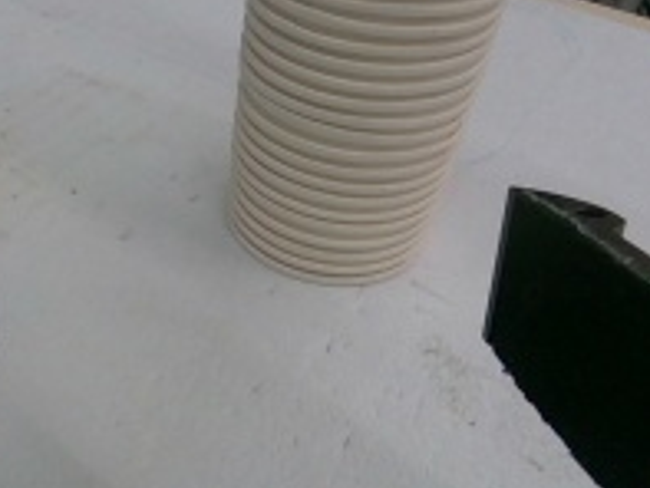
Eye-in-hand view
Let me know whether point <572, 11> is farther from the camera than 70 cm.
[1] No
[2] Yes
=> 1
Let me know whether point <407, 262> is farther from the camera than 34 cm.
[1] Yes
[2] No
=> 2
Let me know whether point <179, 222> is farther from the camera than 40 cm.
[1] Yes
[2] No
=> 2
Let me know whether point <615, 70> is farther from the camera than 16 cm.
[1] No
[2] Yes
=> 2
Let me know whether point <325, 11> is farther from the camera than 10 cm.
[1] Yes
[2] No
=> 1
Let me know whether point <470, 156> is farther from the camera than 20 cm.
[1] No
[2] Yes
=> 2
